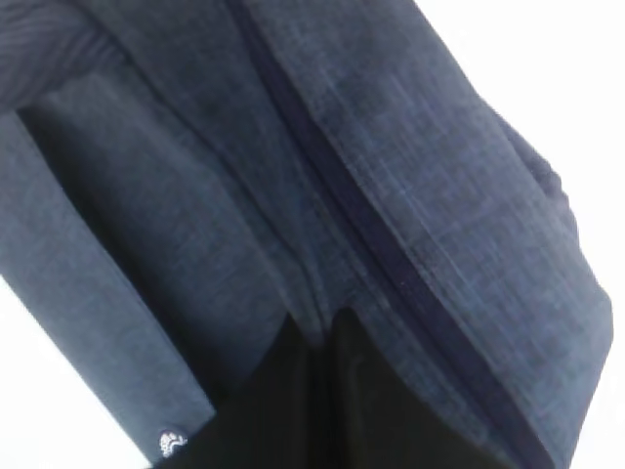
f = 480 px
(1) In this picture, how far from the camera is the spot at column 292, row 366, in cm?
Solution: 8.8
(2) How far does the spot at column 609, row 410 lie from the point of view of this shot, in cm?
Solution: 33.4
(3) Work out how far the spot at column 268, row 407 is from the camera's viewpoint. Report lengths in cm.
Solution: 7.6
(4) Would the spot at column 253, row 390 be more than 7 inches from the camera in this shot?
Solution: nope
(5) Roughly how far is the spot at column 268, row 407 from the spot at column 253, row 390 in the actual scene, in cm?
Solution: 0.6
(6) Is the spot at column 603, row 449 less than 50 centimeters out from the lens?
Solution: yep
